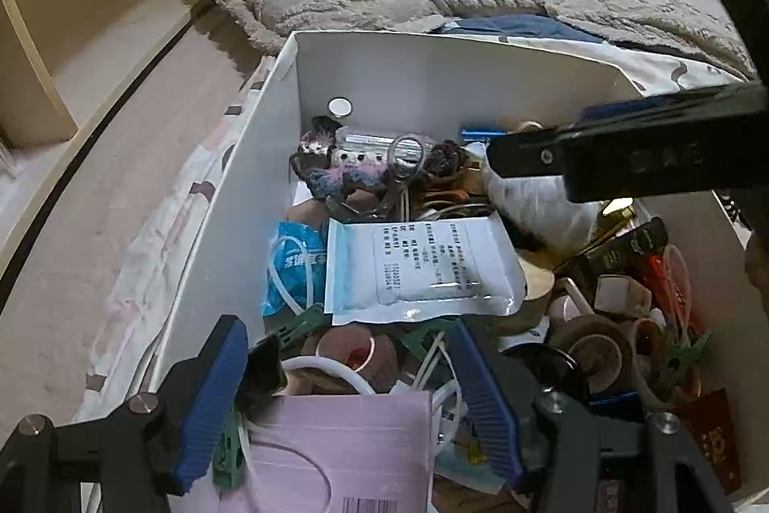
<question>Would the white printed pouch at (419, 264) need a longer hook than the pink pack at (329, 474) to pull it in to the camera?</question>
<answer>yes</answer>
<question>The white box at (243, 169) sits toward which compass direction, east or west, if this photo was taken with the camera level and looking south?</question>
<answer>east</answer>
